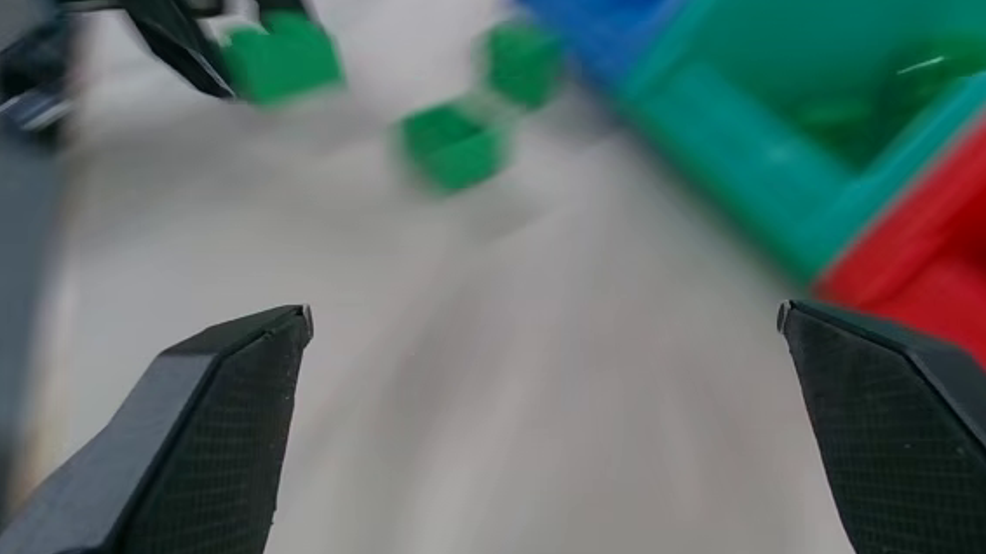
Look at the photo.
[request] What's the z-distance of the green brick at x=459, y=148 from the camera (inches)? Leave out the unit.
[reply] 10.0
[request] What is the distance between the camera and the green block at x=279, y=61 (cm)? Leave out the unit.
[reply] 24.2
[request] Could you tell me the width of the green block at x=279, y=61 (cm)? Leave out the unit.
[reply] 3.8
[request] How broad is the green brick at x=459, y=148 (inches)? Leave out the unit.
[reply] 1.4
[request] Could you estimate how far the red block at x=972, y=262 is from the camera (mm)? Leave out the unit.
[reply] 174
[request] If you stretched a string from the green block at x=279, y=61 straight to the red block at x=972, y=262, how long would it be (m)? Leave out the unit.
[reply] 0.224
